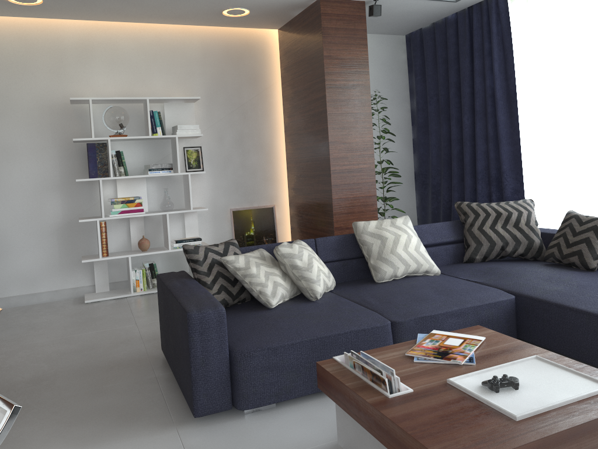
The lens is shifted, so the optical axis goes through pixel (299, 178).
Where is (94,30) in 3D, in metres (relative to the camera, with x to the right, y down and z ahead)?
(-1.93, -1.39, 4.87)

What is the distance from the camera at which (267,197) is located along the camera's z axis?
5.54 meters

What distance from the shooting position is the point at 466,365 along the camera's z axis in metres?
1.87

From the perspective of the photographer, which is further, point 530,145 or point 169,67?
point 169,67

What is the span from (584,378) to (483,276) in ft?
5.49

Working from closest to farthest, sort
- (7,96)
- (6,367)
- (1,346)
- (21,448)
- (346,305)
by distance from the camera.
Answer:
(21,448) < (346,305) < (6,367) < (1,346) < (7,96)

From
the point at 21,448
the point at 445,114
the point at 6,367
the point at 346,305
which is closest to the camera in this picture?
the point at 21,448

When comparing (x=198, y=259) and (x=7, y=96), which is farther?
(x=7, y=96)

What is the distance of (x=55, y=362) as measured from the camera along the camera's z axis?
313 centimetres

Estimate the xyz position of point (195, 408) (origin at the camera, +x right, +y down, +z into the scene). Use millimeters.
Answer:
(-451, 1002, 2244)

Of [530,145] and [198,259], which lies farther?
[530,145]

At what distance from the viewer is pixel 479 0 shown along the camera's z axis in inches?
193

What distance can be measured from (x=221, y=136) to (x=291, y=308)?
9.47 ft

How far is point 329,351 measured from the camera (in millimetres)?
2434

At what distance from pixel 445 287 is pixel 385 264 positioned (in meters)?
0.40

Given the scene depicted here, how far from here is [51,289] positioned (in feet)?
15.5

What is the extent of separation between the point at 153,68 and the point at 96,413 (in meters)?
3.48

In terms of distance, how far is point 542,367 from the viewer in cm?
180

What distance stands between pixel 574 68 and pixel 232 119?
318cm

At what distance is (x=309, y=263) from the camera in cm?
304

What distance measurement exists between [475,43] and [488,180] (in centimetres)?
134

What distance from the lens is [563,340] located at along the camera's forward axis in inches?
105

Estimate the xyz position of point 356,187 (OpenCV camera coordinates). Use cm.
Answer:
(52, 9, 465)
